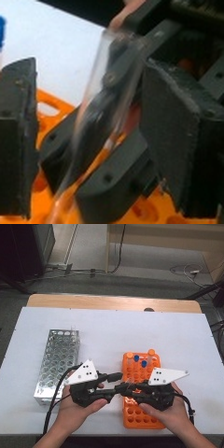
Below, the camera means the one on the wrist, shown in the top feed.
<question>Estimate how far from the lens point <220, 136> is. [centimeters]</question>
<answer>7.4 cm</answer>
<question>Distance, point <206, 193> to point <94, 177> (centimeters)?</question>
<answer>4.3 cm</answer>
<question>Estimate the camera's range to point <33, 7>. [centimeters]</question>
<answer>49.3 cm</answer>
